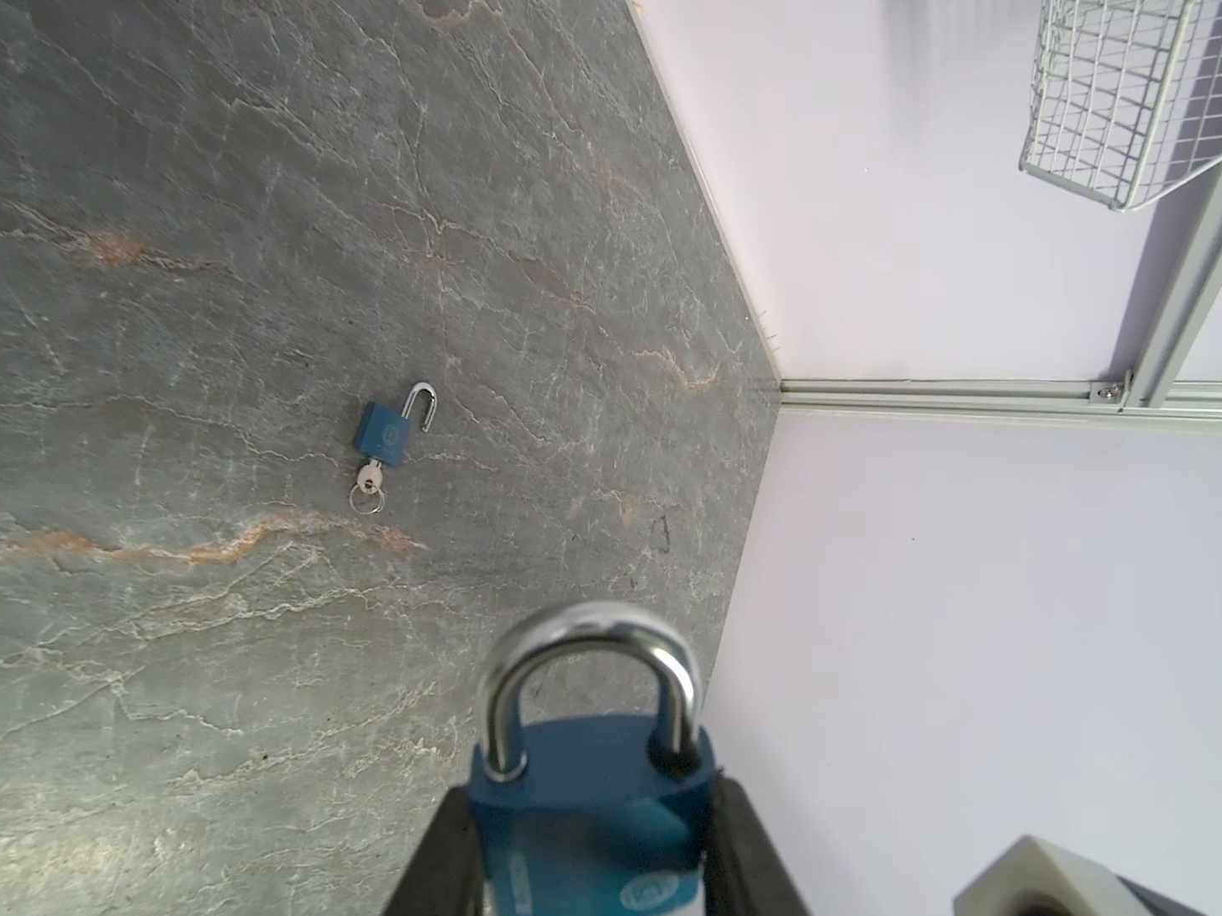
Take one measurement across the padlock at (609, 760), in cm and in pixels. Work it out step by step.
True span ≈ 3.6 cm
Opposite edges: (469, 791), (708, 740)
Apparent span = √((708 - 469)² + (791 - 740)²) = 244 px
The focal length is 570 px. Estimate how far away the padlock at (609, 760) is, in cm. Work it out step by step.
Depth = focal length · true span / apparent span = 570 · 3.6 / 244 = 8.4 cm
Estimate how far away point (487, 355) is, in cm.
35.3
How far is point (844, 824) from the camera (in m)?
0.626
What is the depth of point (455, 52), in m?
0.310
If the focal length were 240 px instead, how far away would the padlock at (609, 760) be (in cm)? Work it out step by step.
Depth = focal length · true span / apparent span = 240 · 3.6 / 244 = 3.5 cm
